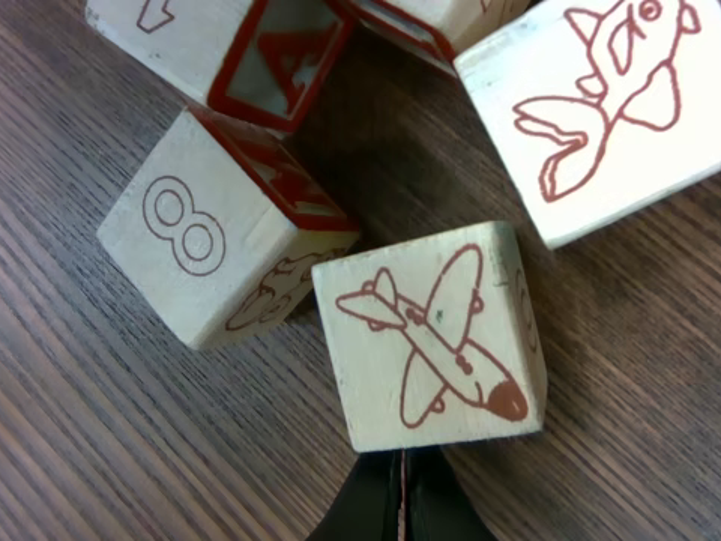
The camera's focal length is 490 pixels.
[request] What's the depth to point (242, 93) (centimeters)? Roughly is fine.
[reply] 9 centimeters.
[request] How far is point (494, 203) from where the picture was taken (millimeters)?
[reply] 94 millimeters.
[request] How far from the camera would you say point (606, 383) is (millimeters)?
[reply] 88 millimeters.
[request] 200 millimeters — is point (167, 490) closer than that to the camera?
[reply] Yes.
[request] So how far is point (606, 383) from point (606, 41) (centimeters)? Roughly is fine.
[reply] 6 centimeters.
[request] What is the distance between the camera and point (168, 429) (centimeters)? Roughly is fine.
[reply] 13 centimeters.
